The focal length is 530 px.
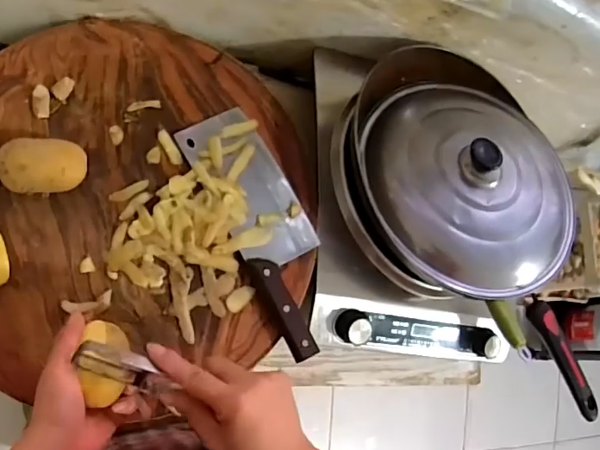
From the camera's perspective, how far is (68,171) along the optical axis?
0.498 metres

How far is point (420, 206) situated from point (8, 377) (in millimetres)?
506

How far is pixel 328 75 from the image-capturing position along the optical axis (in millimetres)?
690

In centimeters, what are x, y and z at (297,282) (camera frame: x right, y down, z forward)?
(-0.3, 6.4, 60.2)

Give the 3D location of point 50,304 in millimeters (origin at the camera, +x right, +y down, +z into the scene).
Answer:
(-254, 78, 496)

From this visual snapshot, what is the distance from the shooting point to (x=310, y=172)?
0.652 metres

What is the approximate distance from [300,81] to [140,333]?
16.94 inches

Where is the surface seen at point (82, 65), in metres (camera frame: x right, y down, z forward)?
(-0.236, -0.194, 0.565)

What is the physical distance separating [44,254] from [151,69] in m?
0.250

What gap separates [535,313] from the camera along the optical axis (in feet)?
2.042

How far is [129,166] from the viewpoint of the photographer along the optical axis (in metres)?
0.564

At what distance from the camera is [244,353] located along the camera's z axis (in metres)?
0.560

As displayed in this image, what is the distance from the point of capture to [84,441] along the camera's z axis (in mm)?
361

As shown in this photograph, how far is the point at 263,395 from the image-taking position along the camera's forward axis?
38.3 cm

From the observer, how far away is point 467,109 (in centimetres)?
66.9
